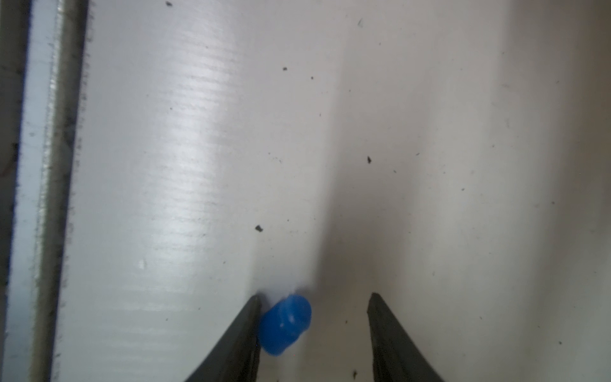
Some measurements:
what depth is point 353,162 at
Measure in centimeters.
Around 10.1 cm.
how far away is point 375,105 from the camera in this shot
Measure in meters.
Around 0.100 m.
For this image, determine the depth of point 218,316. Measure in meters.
Around 0.097 m.
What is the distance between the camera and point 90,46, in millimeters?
Around 78 mm.
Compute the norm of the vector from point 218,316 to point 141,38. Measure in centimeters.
Around 11.0 cm.
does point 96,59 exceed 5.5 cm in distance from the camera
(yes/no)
Yes.
